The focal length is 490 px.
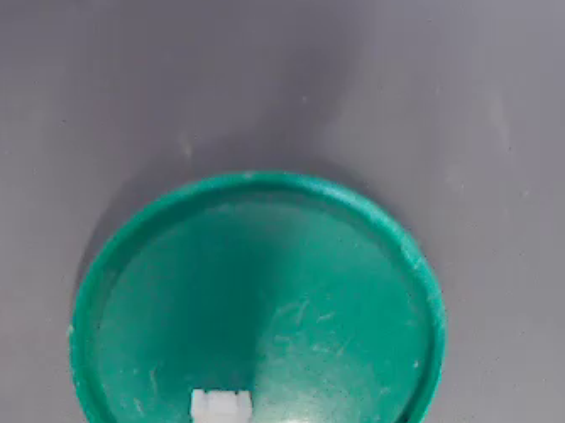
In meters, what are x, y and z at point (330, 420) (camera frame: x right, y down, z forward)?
(0.013, 0.051, 0.104)

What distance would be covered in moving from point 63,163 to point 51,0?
1.80 inches

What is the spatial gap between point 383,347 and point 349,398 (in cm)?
1.5

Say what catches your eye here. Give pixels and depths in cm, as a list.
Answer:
- green lid [263, 317]: 10.3 cm

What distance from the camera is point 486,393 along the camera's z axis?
11.1 cm

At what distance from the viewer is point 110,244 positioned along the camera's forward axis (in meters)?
0.097

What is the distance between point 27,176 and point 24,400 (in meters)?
0.059

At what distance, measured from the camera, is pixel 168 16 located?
0.343ft

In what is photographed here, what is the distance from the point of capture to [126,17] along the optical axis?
0.339 ft

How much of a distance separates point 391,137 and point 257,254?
0.041 metres

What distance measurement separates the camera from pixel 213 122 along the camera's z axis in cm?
10.5

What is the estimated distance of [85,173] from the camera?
10.2cm

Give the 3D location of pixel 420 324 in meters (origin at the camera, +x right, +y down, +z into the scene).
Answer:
(0.033, 0.027, 0.106)

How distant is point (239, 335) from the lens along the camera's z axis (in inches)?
4.03

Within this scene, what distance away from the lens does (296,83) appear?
0.107 m
